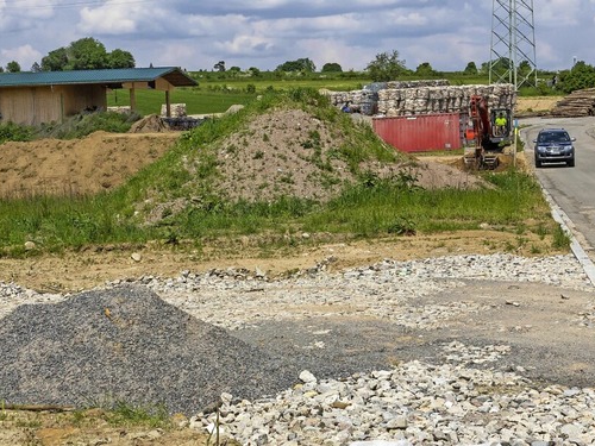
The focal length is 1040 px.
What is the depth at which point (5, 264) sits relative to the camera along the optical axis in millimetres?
19441

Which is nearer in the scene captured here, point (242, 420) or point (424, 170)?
point (242, 420)

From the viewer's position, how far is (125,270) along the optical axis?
18.3 m

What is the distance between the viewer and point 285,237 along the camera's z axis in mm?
20499

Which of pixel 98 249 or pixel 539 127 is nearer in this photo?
pixel 98 249

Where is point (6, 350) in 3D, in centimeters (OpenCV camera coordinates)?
(-280, 123, 992)

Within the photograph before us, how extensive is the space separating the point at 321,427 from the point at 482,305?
580 cm

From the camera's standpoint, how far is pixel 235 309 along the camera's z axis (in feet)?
46.6

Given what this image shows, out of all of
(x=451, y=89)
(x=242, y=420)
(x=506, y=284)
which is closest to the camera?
(x=242, y=420)

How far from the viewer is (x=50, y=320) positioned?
10264mm

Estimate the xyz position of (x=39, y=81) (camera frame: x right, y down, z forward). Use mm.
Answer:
(-12473, -6856, 49958)

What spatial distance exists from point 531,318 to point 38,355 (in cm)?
614

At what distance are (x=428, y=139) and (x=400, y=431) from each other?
4305 cm

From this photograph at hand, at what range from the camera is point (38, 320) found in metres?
10.3

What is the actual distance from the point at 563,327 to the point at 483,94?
2019 inches

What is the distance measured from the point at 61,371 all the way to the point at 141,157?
25.6 m

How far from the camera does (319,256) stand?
18710 millimetres

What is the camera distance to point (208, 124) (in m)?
28.4

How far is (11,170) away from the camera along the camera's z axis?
3496 centimetres

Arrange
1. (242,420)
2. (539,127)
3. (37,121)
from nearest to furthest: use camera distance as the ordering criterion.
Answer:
(242,420)
(37,121)
(539,127)

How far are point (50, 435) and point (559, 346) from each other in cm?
556

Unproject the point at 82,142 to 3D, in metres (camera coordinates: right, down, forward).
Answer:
(-7.53, -2.84, 36.18)

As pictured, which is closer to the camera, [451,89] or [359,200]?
[359,200]
